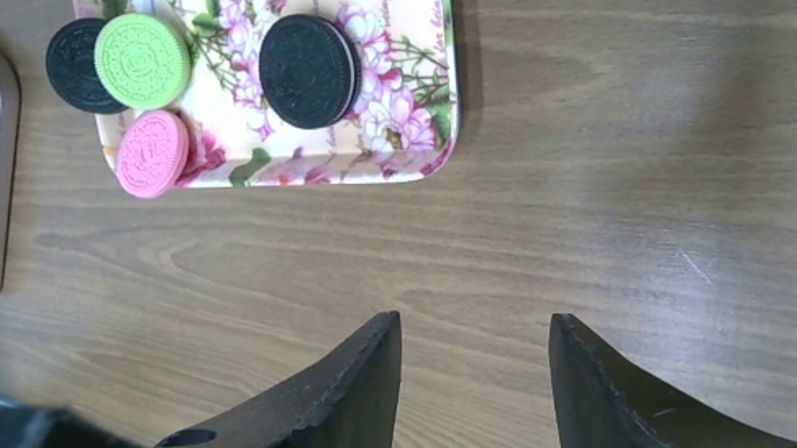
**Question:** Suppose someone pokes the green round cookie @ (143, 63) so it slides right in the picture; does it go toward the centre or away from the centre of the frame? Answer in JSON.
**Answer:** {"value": "toward the centre"}

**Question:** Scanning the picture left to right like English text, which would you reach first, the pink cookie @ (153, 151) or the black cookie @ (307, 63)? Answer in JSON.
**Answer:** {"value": "the pink cookie"}

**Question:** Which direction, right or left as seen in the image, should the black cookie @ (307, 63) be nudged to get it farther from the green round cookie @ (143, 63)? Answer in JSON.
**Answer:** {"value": "right"}

